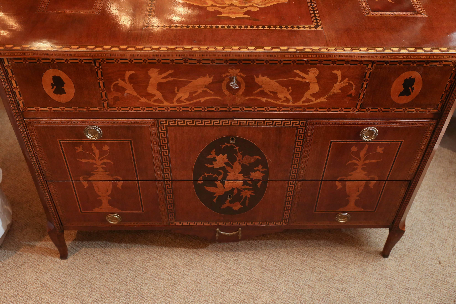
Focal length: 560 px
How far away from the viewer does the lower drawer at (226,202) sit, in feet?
Roughly 5.6 ft.
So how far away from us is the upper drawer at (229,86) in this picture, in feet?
Roughly 4.8 ft.
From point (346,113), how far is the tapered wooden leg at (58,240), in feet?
Roughly 3.3 ft.
